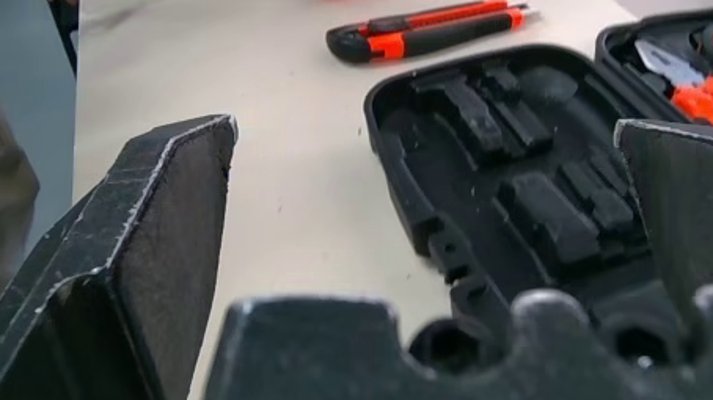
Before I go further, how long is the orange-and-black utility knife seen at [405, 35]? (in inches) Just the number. 5.8
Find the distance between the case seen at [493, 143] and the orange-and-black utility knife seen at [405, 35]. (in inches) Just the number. 4.9
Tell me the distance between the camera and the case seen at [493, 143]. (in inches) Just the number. 11.8
